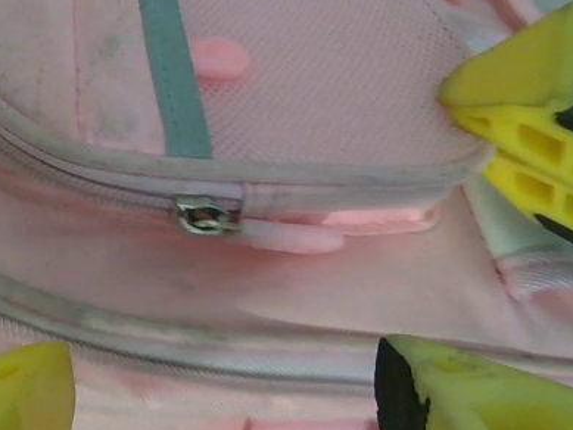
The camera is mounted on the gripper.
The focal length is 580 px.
**Question:** Fingertips to the metal zip slider at pixel (209, 217), what's the distance? Tell me briefly.
**Answer:** roughly 1.7 in

